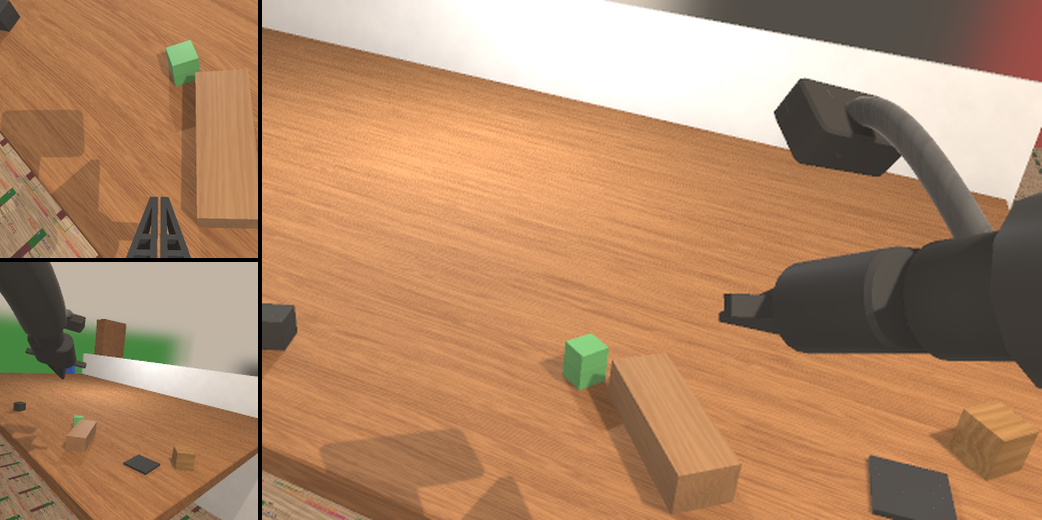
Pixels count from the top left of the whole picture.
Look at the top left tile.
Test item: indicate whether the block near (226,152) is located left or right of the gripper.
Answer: Right.
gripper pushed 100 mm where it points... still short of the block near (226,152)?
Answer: Yes.
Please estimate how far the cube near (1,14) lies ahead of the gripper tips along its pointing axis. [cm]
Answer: Approximately 36.5 cm.
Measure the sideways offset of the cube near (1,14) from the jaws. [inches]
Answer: Left by 8.6 in.
